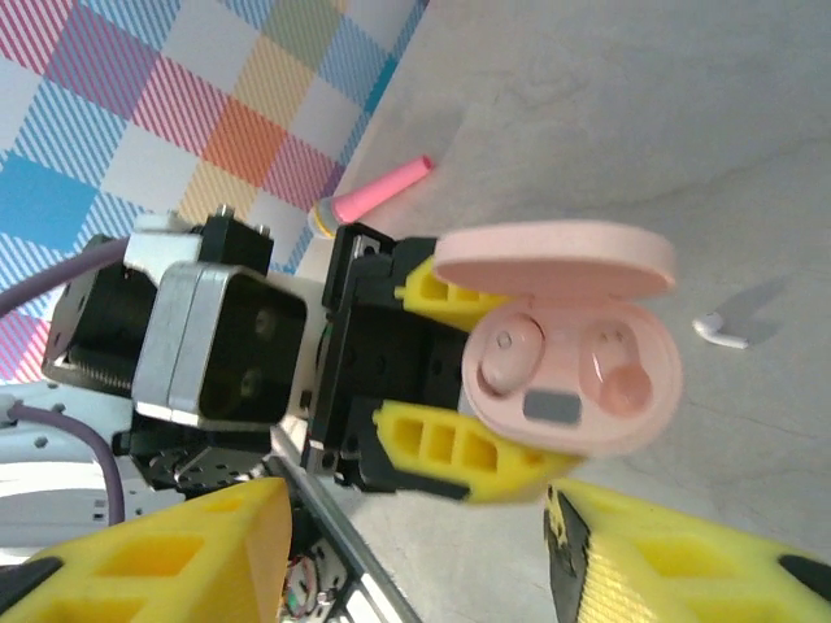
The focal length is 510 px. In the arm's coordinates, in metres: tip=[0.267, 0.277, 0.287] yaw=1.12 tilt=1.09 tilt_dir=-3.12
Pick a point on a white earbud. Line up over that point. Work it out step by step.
White earbud: at (708, 325)
Spot straight below the gripper: (754, 537)
Gap right in the picture ≈ 0.010 m (measured in the arm's xy plane; from this camera angle, the point appears left of the landing spot)
Gap up in the picture ≈ 0.122 m
Picture right, in the arm's axes = (cos(yaw), sin(yaw)) = (cos(1.12), sin(1.12)) = (0.436, 0.900)
Picture up, in the arm's axes = (-sin(yaw), cos(yaw)) = (-0.900, 0.436)
Move = gap right · picture right + gap up · picture up = 0.010 · (0.436, 0.900) + 0.122 · (-0.900, 0.436) = (-0.105, 0.062) m
Target = tip + move = (0.267, 0.277) + (-0.105, 0.062) = (0.162, 0.339) m
Distance to move = √((-0.105)² + 0.062²) = 0.122 m
Already lined up (within 0.02 m)? 0.122 ≥ 0.02, so no
